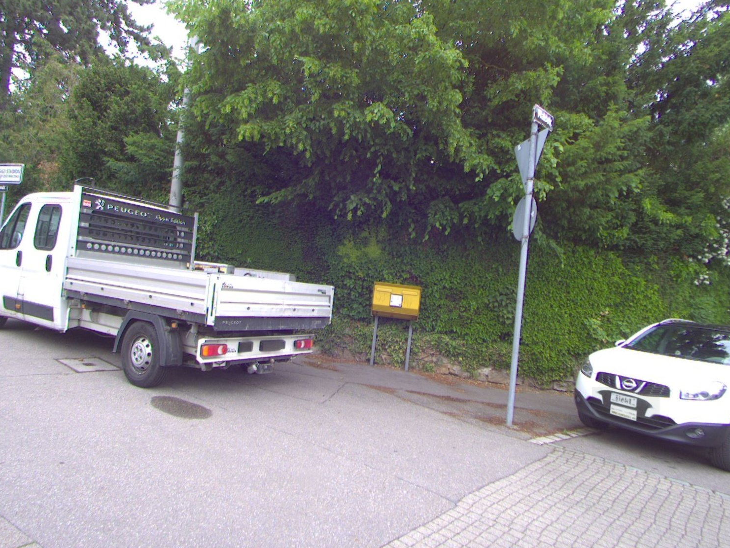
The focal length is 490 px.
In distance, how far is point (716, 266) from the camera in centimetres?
1022

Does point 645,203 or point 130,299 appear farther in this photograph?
point 645,203

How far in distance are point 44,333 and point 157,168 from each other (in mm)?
3869

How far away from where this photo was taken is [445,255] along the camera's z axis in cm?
899

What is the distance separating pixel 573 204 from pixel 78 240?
7.60 meters

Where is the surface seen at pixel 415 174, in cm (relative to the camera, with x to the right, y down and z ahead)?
(78, -149, 764)

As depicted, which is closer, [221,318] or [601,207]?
[221,318]

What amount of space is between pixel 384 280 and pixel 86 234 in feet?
16.1

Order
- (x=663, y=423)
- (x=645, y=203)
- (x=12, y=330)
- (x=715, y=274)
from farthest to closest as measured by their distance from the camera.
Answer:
(x=715, y=274)
(x=645, y=203)
(x=12, y=330)
(x=663, y=423)

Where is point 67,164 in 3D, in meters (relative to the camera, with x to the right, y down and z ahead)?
(-7.25, -2.58, 11.66)

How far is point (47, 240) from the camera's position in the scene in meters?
6.56

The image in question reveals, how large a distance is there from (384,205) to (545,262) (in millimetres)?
3306

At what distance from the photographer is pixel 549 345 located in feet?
29.4

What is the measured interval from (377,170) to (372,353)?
138 inches

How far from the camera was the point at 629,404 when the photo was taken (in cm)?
573

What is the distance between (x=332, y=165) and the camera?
8159mm

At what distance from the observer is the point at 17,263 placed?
22.7 ft

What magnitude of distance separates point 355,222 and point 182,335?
4.30m

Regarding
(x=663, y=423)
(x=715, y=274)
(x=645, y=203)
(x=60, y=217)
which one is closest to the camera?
(x=663, y=423)

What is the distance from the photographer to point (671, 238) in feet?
30.3

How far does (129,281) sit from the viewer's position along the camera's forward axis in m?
5.47

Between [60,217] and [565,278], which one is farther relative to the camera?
[565,278]

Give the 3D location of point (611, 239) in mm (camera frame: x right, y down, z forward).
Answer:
(4435, -593, 8917)
